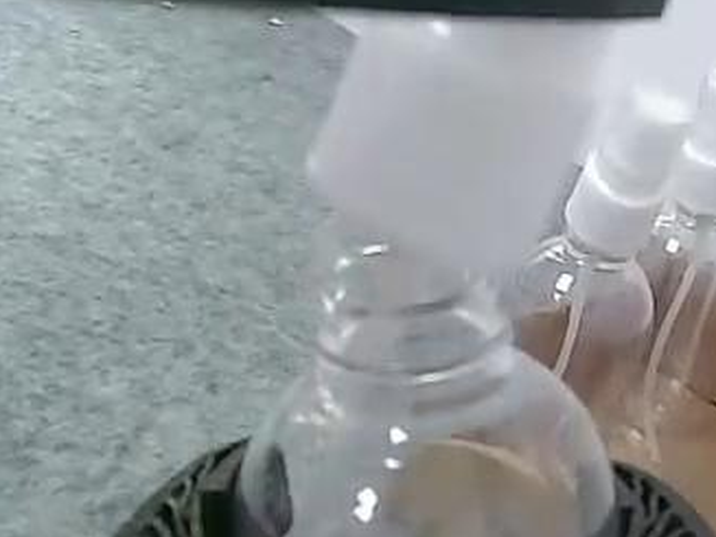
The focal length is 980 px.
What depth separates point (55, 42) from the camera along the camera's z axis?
1.817ft

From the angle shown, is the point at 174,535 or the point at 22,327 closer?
the point at 174,535

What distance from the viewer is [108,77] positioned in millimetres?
529

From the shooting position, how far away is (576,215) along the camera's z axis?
0.243m

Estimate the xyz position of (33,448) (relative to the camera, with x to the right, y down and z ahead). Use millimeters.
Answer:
(-94, 53, 304)

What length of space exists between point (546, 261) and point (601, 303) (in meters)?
0.018

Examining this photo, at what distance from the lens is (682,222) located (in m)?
0.284

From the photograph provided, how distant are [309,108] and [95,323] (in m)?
0.230

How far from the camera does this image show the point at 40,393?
32.3 cm

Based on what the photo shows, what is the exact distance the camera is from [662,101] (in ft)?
0.738

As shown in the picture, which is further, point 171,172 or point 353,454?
point 171,172

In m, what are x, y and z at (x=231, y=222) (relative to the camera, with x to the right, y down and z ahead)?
(-0.054, -0.020, 0.431)

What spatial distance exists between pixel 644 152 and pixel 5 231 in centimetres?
26.3

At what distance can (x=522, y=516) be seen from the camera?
10.3 centimetres

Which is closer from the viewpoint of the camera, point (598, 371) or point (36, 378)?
point (598, 371)

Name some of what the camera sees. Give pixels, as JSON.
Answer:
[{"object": "clear bottle", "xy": [419, 509]}]

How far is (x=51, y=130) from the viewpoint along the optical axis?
470 millimetres

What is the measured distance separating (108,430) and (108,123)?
0.212 m
